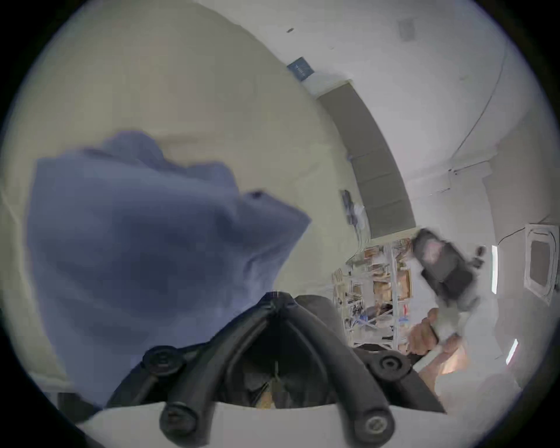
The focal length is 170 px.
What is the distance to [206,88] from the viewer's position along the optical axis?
0.171m

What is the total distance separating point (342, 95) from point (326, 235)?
1137 millimetres

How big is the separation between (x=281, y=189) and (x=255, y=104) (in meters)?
0.183

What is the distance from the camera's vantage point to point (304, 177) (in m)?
0.370

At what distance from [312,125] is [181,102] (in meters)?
0.550

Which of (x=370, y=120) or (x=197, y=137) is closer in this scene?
(x=197, y=137)

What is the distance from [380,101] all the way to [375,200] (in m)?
1.214

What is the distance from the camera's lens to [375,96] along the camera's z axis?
1.082 m

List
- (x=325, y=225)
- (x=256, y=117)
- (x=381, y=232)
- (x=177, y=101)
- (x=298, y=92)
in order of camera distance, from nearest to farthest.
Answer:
1. (x=177, y=101)
2. (x=256, y=117)
3. (x=325, y=225)
4. (x=298, y=92)
5. (x=381, y=232)

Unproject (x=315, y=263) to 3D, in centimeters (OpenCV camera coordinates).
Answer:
(8.0, 8.9, 36.4)

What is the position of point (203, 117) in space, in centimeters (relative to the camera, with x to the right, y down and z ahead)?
(-9.6, -13.4, 16.3)

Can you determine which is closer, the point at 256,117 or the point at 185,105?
the point at 185,105

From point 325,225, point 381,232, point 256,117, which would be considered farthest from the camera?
point 381,232

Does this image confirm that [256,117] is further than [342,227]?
No

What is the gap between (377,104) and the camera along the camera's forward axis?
1.180 metres

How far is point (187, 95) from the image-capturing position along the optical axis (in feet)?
0.470

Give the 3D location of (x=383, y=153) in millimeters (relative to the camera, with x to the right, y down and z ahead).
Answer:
(612, -424, 798)

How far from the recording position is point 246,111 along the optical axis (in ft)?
0.790

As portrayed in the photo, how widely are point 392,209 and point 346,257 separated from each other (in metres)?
0.502

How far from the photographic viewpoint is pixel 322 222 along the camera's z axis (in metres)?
0.414

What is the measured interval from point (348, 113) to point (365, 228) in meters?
0.788

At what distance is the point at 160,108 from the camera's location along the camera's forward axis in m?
0.114

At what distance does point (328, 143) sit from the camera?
2.152 feet
